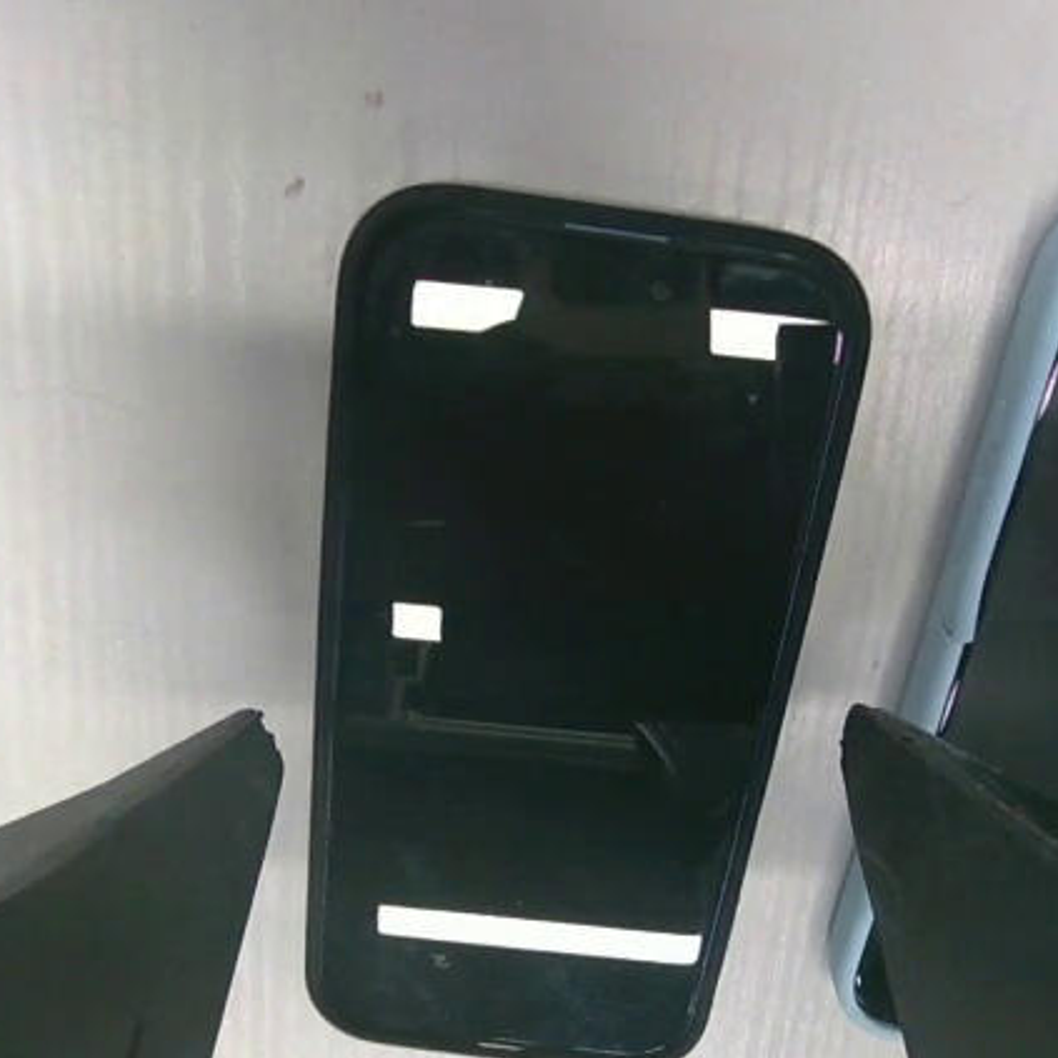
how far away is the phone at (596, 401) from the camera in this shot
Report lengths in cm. 14.6 centimetres
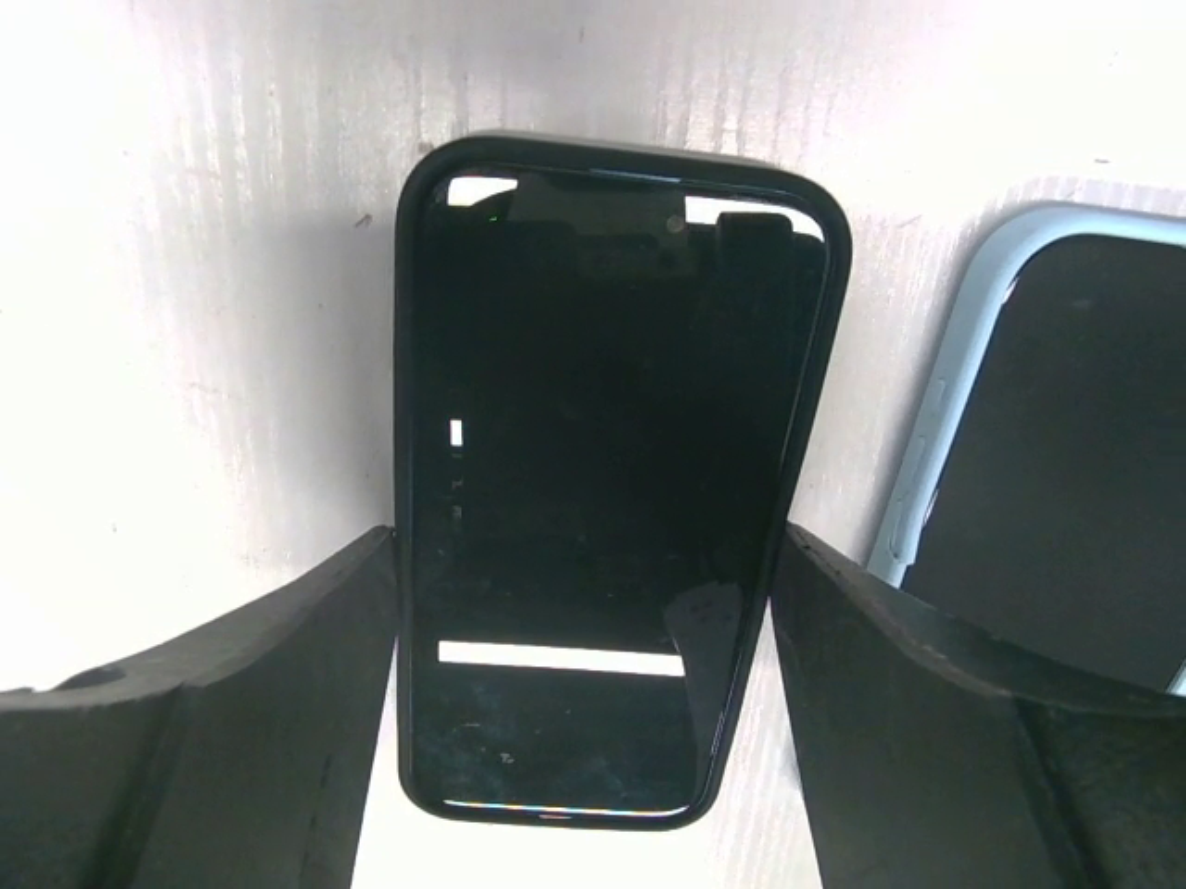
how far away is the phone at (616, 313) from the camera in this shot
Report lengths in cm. 11.7 centimetres
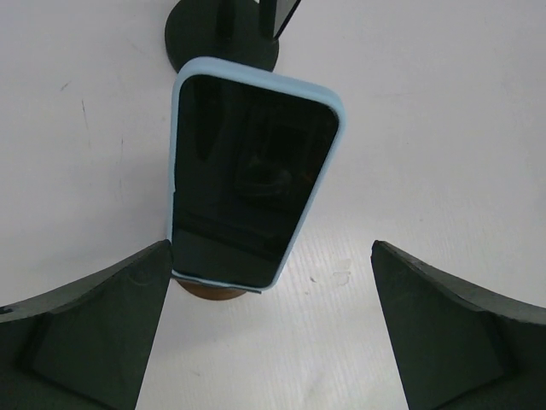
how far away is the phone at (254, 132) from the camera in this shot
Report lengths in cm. 14.8 centimetres
